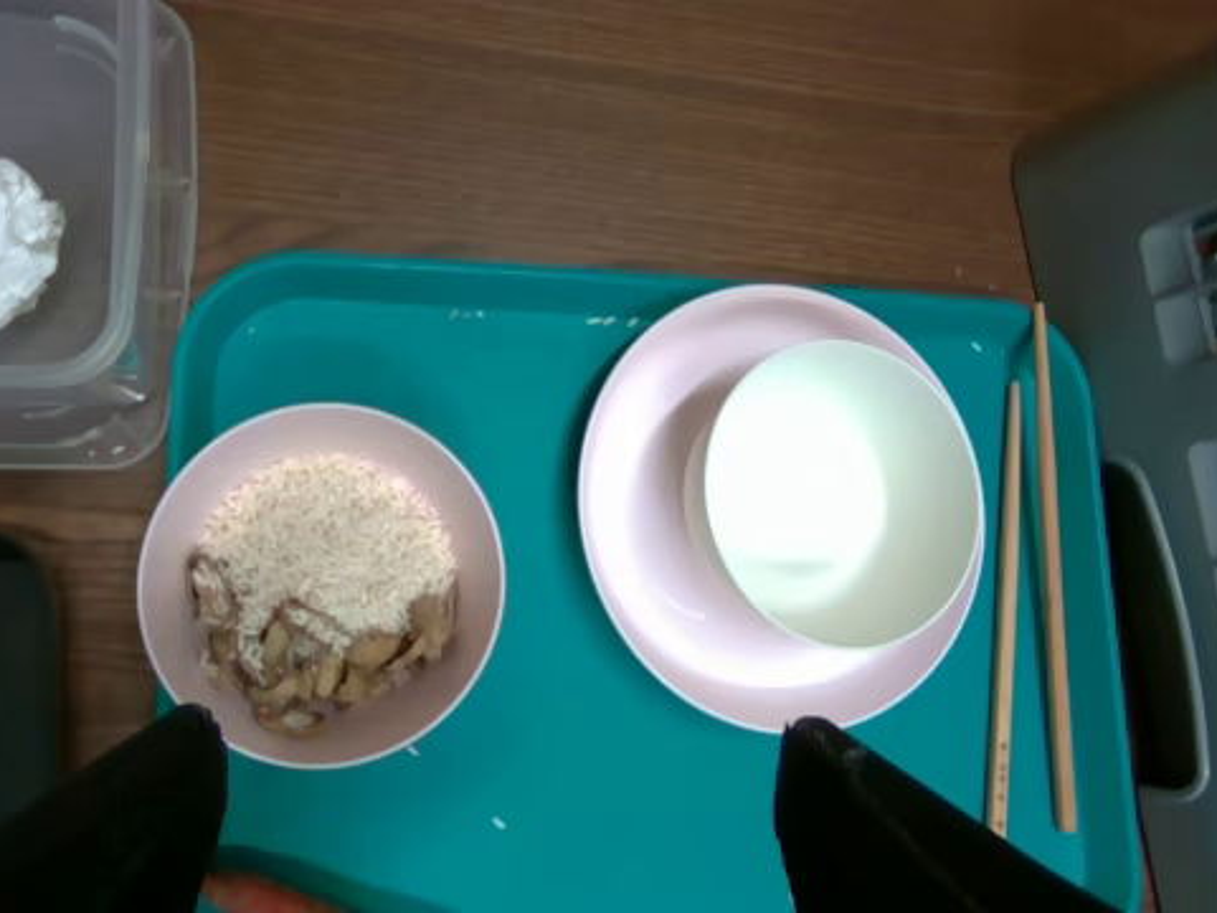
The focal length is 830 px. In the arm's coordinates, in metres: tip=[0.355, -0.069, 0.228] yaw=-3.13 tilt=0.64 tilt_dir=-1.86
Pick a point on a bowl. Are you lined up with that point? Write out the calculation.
Bowl: at (386, 724)
Spot straight below the gripper: (376, 640)
Error right in the picture: about 0.005 m
Error up in the picture: about -0.028 m
Picture right, in the arm's axes = (cos(yaw), sin(yaw)) = (cos(-3.13), sin(-3.13)) = (-1.000, -0.012)
Picture up, in the arm's axes = (-sin(yaw), cos(yaw)) = (0.012, -1.000)
Move = error right * picture right + error up * picture up = 0.005 * (-1.000, -0.012) + (-0.028) * (0.012, -1.000) = (-0.005, 0.028) m
Target = tip + move = (0.355, -0.069) + (-0.005, 0.028) = (0.350, -0.041) m
Distance to move = sqrt((-0.005)^2 + 0.028^2) = 0.028 m
Lined up (within 0.02 m)? 0.028 >= 0.02, so no
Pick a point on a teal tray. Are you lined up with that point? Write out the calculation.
Teal tray: at (579, 800)
Spot straight below the gripper: (376, 640)
Error right in the picture: about 0.084 m
Error up in the picture: about -0.065 m
Picture right, in the arm's axes = (cos(yaw), sin(yaw)) = (cos(-3.13), sin(-3.13)) = (-1.000, -0.012)
Picture up, in the arm's axes = (-sin(yaw), cos(yaw)) = (0.012, -1.000)
Move = error right * picture right + error up * picture up = 0.084 * (-1.000, -0.012) + (-0.065) * (0.012, -1.000) = (-0.085, 0.064) m
Target = tip + move = (0.355, -0.069) + (-0.085, 0.064) = (0.270, -0.005) m
Distance to move = sqrt((-0.085)^2 + 0.064^2) = 0.106 m
Lined up (within 0.02 m)? 0.106 >= 0.02, so no
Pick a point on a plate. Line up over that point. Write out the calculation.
Plate: at (759, 675)
Spot straight below the gripper: (376, 640)
Error right in the picture: about 0.161 m
Error up in the picture: about -0.017 m
Picture right, in the arm's axes = (cos(yaw), sin(yaw)) = (cos(-3.13), sin(-3.13)) = (-1.000, -0.012)
Picture up, in the arm's axes = (-sin(yaw), cos(yaw)) = (0.012, -1.000)
Move = error right * picture right + error up * picture up = 0.161 * (-1.000, -0.012) + (-0.017) * (0.012, -1.000) = (-0.161, 0.015) m
Target = tip + move = (0.355, -0.069) + (-0.161, 0.015) = (0.194, -0.054) m
Distance to move = sqrt((-0.161)^2 + 0.015^2) = 0.162 m
Lined up already (within 0.02 m)? 0.162 >= 0.02, so no
